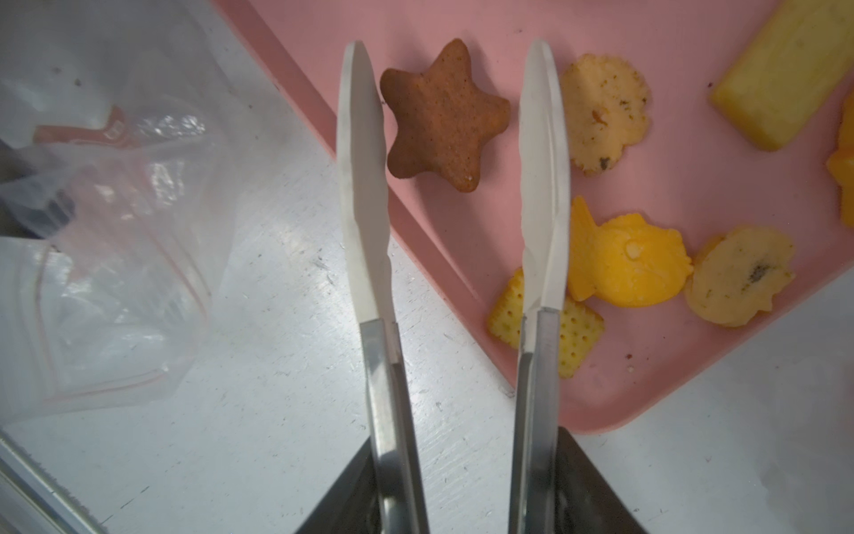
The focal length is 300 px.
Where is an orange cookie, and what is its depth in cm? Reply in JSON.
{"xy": [449, 117], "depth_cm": 12.4}
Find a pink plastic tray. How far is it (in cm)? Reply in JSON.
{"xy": [695, 179], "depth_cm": 13.3}
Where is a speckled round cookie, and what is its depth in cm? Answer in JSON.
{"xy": [603, 87], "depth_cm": 12.5}
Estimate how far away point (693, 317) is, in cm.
14.2
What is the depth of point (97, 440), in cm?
16.9
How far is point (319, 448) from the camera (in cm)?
16.4
